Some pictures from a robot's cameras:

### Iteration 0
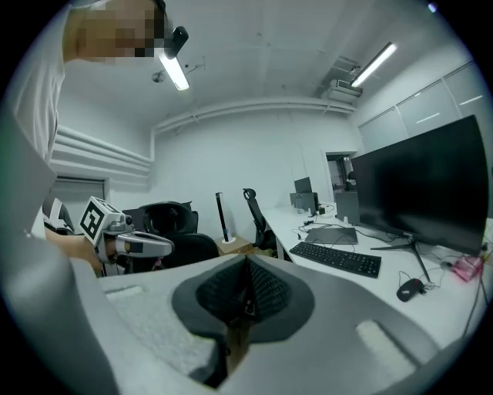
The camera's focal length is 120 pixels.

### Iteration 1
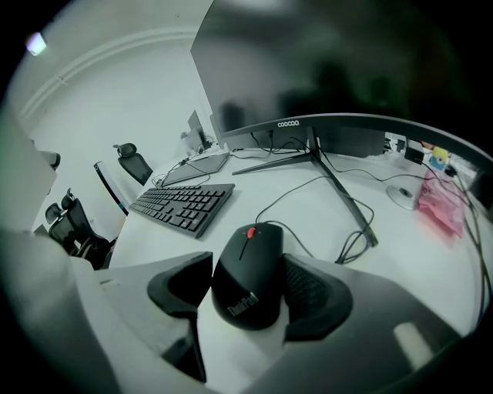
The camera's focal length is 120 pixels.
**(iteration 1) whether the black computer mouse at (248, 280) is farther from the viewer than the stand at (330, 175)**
no

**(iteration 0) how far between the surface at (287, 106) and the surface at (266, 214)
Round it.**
8 ft

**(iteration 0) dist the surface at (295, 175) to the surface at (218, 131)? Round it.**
6 ft

